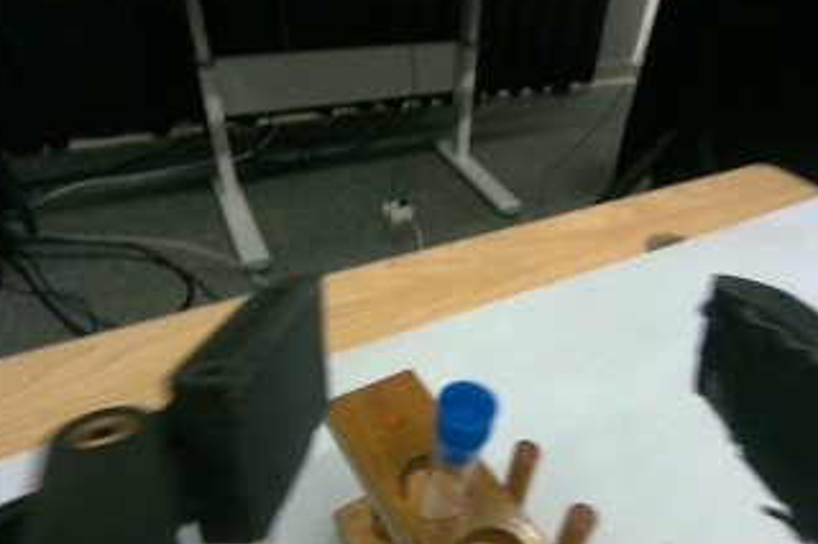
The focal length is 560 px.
The width of the blue screw cap seen at 469,402 is 1.3 cm.
The actual length of the blue screw cap seen at 469,402 is close to 2.1 cm.
The picture puts the blue screw cap seen at 469,402 at a depth of 14.8 cm.
